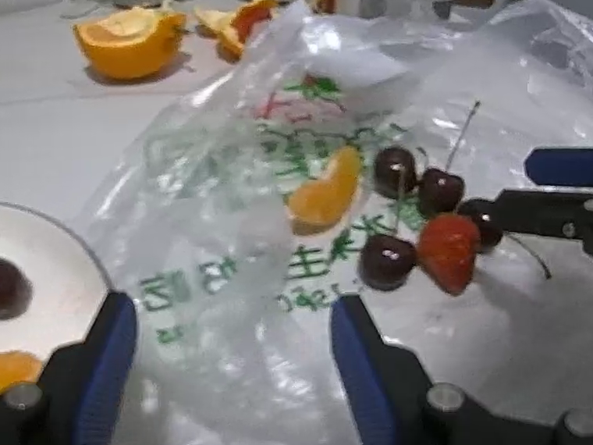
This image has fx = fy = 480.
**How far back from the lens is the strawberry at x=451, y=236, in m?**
0.206m.

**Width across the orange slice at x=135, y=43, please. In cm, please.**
8.1cm.

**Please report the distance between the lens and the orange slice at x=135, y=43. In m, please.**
0.348m.

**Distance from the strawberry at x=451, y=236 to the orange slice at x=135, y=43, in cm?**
26.1cm.

